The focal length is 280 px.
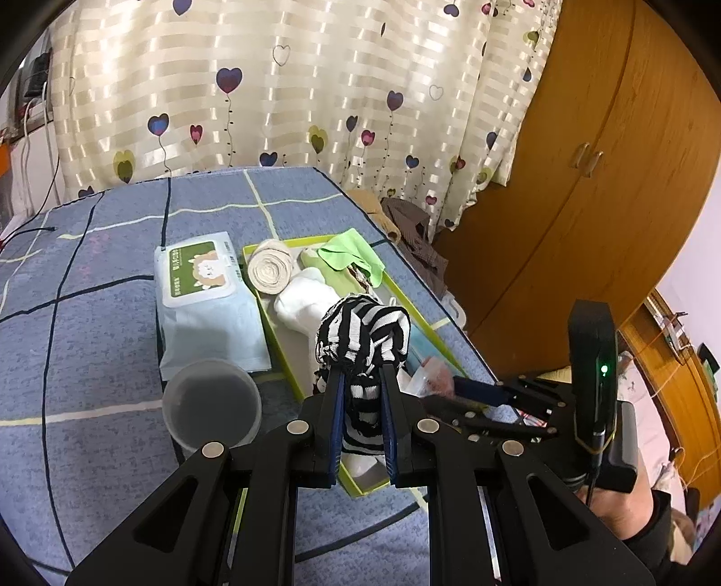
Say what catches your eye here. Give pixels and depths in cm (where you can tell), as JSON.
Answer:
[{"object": "green-rimmed tray", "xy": [289, 356], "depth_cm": 23.6}, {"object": "rolled beige cloth", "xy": [271, 271], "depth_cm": 26.0}, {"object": "wipes pack", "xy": [203, 289], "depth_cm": 19.4}, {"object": "clear plastic cup", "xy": [212, 406]}]

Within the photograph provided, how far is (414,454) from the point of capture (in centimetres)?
7.0

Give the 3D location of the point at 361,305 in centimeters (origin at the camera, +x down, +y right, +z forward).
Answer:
(0.2, 0.2, 13.9)

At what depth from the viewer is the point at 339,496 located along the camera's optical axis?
18.0 centimetres

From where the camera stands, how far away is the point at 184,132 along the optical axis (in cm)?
41.9

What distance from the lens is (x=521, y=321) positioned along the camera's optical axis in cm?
90.5

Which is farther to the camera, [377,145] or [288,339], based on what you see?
[377,145]

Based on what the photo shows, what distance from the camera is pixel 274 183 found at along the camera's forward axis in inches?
19.65

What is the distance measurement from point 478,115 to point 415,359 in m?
0.83

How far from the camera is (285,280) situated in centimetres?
26.0

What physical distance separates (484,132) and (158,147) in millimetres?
899

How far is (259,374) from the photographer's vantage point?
0.23 m

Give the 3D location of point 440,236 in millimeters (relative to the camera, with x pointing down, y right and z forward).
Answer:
(-277, 349, 1107)

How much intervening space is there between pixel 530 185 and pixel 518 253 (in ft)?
0.82

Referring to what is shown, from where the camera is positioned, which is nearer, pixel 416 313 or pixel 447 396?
pixel 447 396

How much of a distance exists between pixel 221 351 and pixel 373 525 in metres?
0.18

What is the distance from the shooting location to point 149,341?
0.711 feet

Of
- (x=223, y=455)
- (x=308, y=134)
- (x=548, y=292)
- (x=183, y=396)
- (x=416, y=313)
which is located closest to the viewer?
(x=223, y=455)
